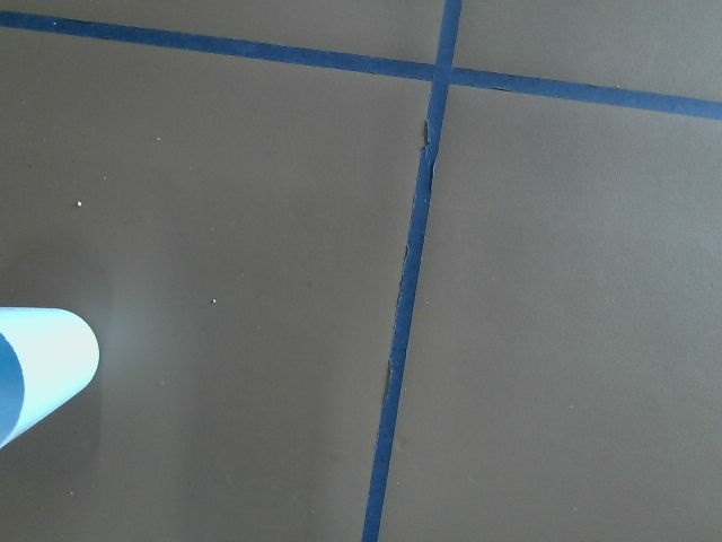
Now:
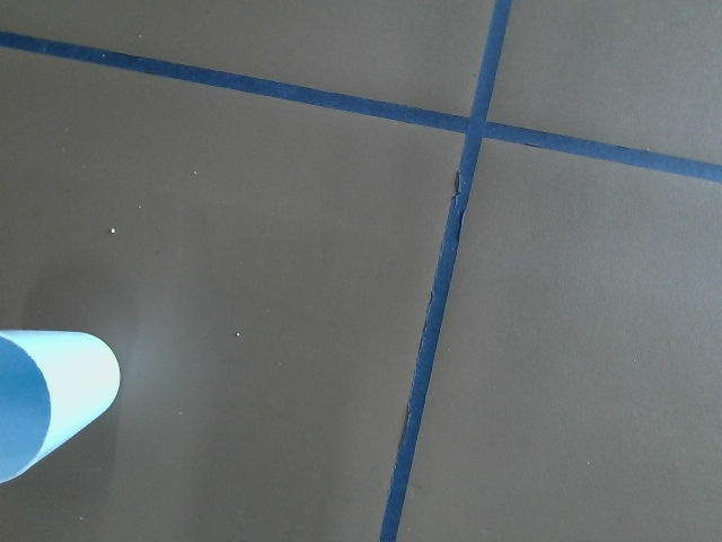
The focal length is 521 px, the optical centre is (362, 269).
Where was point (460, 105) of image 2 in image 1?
[425, 52]
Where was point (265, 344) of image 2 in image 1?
[242, 309]
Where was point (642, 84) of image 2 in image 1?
[609, 18]
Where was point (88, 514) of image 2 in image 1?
[79, 488]
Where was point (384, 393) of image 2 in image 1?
[364, 350]
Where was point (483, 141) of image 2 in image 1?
[450, 88]
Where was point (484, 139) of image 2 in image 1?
[451, 86]
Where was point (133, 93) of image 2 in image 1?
[88, 60]
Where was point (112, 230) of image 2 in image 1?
[78, 204]
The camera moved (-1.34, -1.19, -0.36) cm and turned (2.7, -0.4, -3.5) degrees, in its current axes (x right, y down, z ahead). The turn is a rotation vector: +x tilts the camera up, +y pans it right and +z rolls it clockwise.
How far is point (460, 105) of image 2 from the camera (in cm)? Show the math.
Match in image 1: (425, 52)
Lens distortion: small
With the camera's turn undone = (425, 52) rotated by (-2.7, 0.4, 3.5) degrees = (440, 84)
Disparity in y = 84 - 105 = -21 px
Pixels from centre = 84 - 269 = -185 px
Depth = (focal length × move down - pixels from centre × move ahead) / disparity = (521 × (-1.19) - (-185) × (-0.36)) / (-21) = (-619.99 - 66.6) / (-21) = -686.59 / (-21) = 32.7 cm
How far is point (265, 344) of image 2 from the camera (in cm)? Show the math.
Match in image 1: (242, 309)
Lens distortion: small
With the camera's turn undone = (242, 309) rotated by (-2.7, 0.4, 3.5) degrees = (242, 326)
Disparity in x = 242 - 265 = -23 px
Pixels from centre = 242 - 362 = -120 px
Depth = (focal length × move right - pixels from centre × move ahead) / disparity = (521 × (-1.34) - (-120) × (-0.36)) / (-23) = (-698.14 - 43.2) / (-23) = -741.34 / (-23) = 32.2 cm
